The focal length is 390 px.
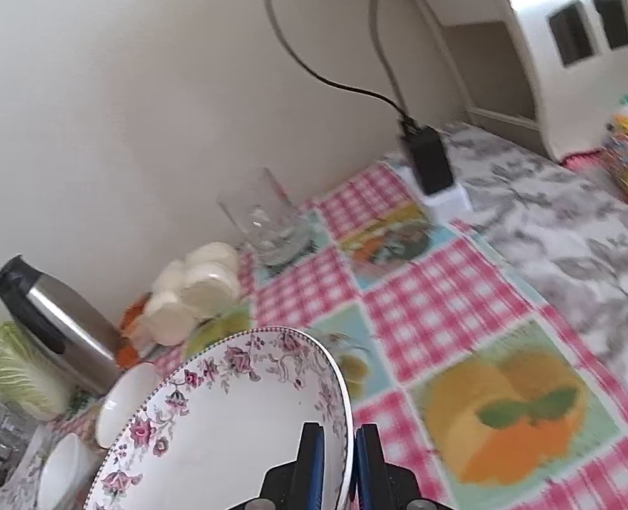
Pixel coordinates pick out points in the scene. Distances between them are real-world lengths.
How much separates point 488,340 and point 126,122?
612mm

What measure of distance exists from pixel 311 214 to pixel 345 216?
7.3 centimetres

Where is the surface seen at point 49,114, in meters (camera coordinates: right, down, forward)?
(-0.454, -0.271, 0.524)

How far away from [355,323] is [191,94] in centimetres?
46.3

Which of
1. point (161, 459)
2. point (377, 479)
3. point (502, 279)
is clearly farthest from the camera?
point (502, 279)

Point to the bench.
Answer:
[546,455]

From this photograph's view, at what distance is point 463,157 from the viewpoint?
494mm

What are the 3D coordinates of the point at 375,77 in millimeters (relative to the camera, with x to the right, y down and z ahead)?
(99, -308, 603)

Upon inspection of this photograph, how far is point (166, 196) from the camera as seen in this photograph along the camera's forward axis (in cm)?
63.7

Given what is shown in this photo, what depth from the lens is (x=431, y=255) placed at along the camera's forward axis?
373mm

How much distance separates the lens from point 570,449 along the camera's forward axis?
0.557 feet

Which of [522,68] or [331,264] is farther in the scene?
[522,68]

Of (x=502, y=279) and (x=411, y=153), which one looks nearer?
(x=502, y=279)

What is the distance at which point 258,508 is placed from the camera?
0.222ft

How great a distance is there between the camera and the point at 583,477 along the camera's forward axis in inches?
5.96

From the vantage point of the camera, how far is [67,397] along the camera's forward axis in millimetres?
594

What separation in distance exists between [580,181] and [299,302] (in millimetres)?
343

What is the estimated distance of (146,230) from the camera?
65.6 cm
